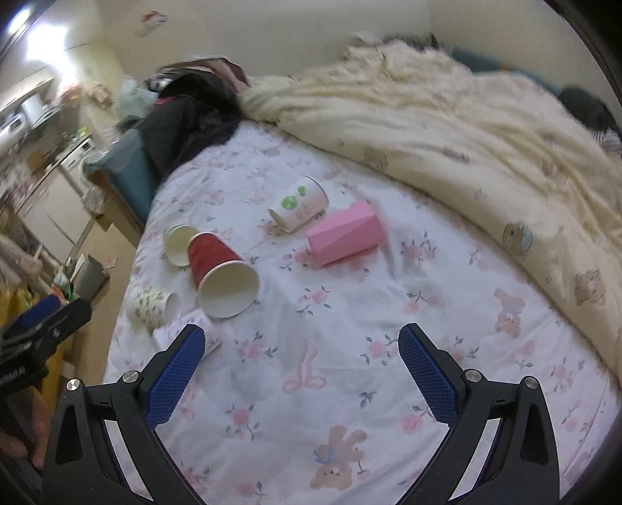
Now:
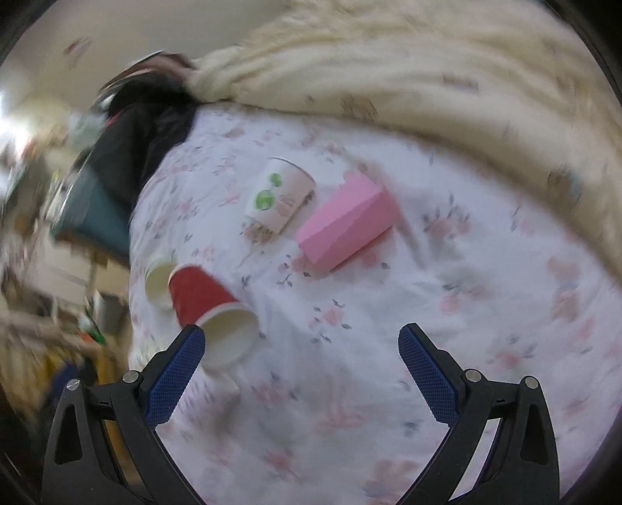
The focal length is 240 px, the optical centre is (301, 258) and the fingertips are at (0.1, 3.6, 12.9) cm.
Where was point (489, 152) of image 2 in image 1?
[463, 209]
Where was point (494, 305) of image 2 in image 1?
[446, 313]
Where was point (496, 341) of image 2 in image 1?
[444, 339]
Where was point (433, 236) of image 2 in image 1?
[406, 257]
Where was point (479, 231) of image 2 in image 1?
[443, 260]
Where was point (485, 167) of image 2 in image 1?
[459, 219]
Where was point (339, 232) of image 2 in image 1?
[340, 235]
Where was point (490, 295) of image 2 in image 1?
[443, 305]
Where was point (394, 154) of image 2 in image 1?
[392, 198]
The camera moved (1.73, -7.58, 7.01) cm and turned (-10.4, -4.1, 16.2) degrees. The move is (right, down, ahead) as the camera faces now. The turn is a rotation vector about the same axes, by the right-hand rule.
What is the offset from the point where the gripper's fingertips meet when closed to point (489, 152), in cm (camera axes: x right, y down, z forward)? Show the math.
Match in image 1: (463, 209)
Lens distortion: too large to triangulate
Depth by eye: about 18.5 cm
Right of the camera: about 20.9 cm
Down from the camera: about -11.8 cm
Offset = (right, down, depth) - fingertips = (20.9, -11.8, 18.5) - (0.1, 3.6, 12.9) = (20.8, -15.4, 5.6) cm
Would closing now pinch that exact spot? no
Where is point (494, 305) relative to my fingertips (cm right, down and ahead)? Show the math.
Match in image 1: (446, 313)
Lens distortion: too large to triangulate
Depth by eye: about 16.6 cm
Right of the camera: about 18.0 cm
Down from the camera: about 4.4 cm
Offset = (right, down, depth) - fingertips = (18.0, 4.4, 16.6) - (0.1, 3.6, 12.9) = (17.9, 0.8, 3.7) cm
Would closing now pinch that exact spot? no
